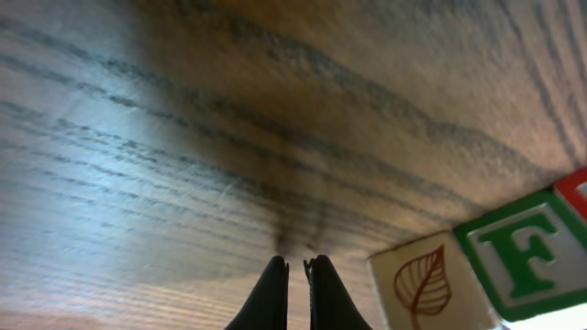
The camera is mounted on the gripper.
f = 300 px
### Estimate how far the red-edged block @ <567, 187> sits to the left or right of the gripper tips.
right 7.6 centimeters

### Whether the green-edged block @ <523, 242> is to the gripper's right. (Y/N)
Y

